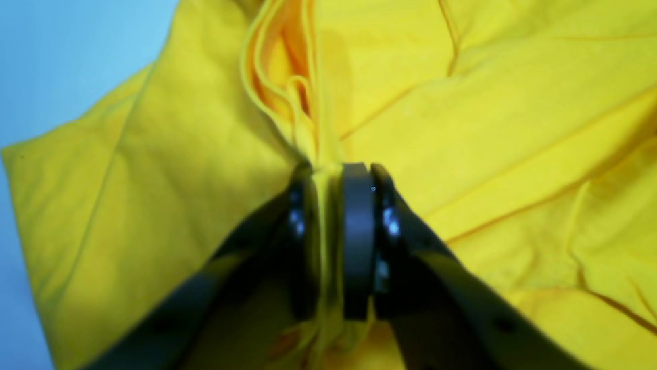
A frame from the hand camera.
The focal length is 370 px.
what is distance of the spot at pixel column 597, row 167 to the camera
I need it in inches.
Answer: The depth is 5.6in.
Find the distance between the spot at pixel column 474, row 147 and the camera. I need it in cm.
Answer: It's 14.7cm away.
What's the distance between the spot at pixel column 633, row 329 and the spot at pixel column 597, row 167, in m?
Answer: About 0.064m.
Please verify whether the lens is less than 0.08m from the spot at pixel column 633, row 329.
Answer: no
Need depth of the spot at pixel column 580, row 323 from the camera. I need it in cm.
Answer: 14.1cm from the camera.
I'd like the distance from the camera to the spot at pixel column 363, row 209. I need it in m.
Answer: 0.093m, roughly.
